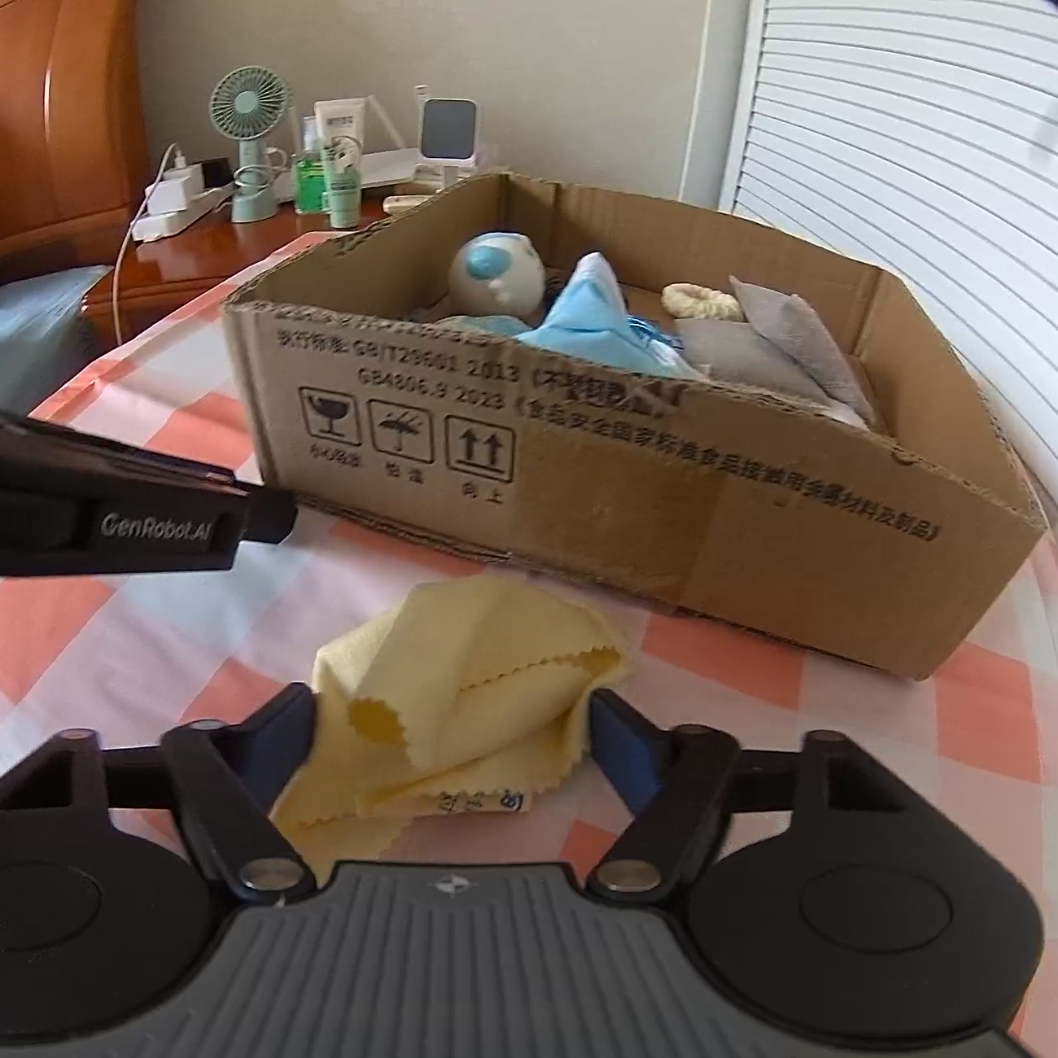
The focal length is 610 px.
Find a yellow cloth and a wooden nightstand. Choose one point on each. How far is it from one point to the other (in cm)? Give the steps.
Yellow cloth: at (461, 692), depth ≈ 12.7 cm
Wooden nightstand: at (163, 273), depth ≈ 54.9 cm
Offset across the image ≈ 46.0 cm
Depth offset = 54.9 - 12.7 = 42.2 cm
Straight-line distance = √(offset across the image² + depth offset²) = √(46.0² + 42.2²) = 62.4 cm
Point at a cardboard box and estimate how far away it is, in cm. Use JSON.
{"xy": [737, 504], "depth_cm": 14.6}
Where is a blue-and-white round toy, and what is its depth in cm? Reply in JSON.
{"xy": [497, 273], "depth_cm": 24.7}
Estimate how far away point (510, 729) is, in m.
0.13
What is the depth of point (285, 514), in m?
0.20
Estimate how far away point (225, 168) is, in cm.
69.3
